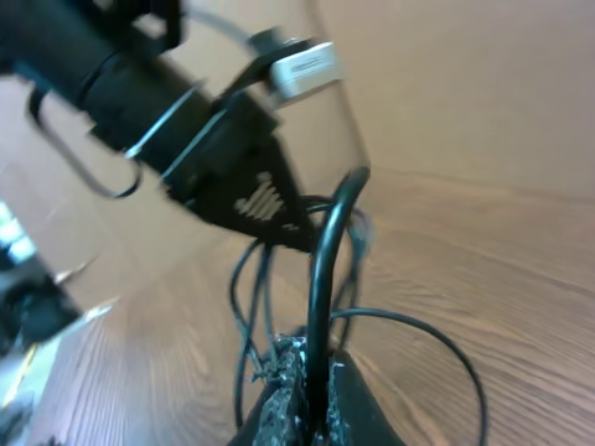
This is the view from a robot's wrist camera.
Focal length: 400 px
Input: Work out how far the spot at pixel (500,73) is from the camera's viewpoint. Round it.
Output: 0.55 metres.
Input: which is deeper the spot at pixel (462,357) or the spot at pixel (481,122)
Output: The spot at pixel (481,122).
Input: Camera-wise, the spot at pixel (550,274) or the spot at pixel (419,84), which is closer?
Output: The spot at pixel (550,274).
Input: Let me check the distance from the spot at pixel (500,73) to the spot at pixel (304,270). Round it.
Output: 0.43 metres.
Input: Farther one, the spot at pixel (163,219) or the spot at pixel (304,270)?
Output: The spot at pixel (163,219).
